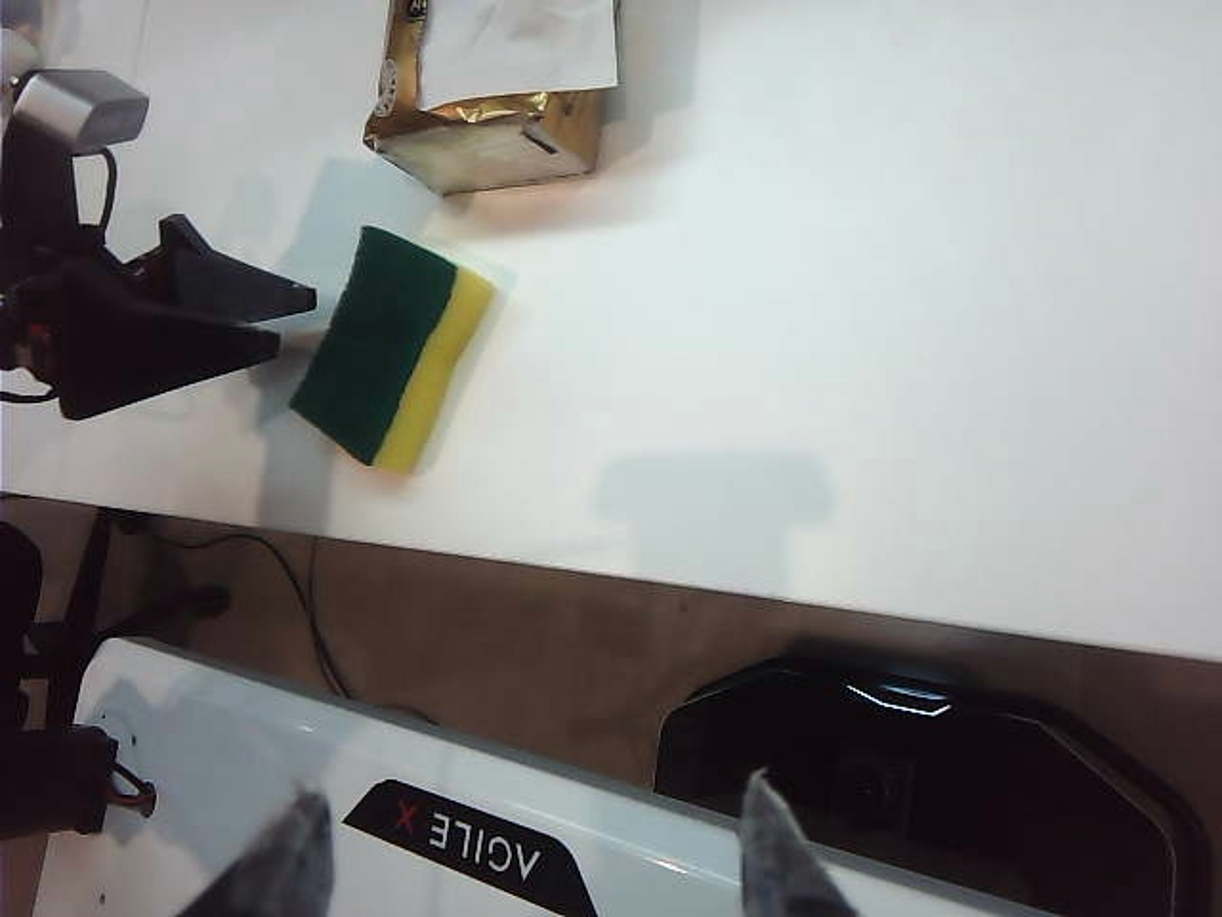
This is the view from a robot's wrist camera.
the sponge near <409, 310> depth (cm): 41
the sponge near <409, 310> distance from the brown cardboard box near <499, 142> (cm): 9
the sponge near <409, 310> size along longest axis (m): 0.10
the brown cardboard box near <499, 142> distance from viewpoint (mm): 374
